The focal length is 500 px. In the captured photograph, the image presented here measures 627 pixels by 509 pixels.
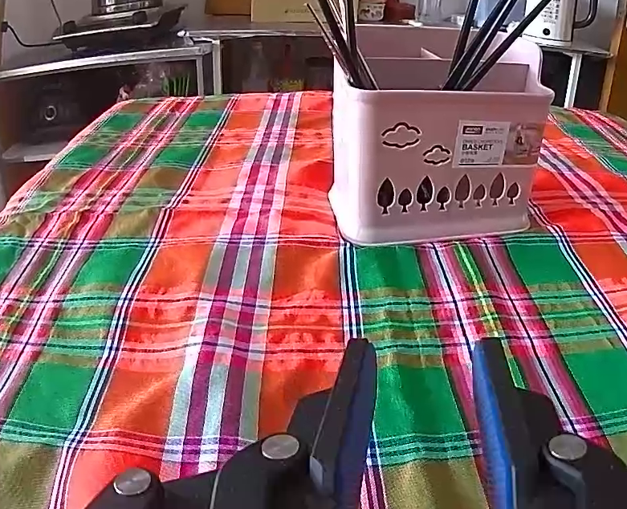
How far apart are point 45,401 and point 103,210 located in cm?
19.6

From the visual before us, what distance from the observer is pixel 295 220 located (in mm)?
367

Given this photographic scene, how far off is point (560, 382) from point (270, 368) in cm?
14.9

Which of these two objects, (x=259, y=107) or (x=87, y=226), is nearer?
(x=87, y=226)

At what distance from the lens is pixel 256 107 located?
61.2cm

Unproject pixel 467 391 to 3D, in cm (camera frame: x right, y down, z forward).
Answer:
(7.3, 6.8, 22.7)

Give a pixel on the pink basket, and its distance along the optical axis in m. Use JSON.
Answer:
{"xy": [439, 165], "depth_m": 0.320}

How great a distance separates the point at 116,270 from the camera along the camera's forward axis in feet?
1.025

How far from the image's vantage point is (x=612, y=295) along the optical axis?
10.99 inches

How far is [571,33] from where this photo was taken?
1138 mm

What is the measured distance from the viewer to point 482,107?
298 mm

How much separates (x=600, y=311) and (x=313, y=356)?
178 mm

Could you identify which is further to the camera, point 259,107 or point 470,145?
point 259,107

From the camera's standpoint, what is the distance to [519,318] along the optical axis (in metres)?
0.269

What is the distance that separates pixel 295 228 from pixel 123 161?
23.1 centimetres

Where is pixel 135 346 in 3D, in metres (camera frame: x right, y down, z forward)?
(-0.101, 0.051, 0.261)

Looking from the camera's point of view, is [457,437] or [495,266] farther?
[495,266]

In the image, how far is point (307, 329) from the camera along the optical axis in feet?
0.889
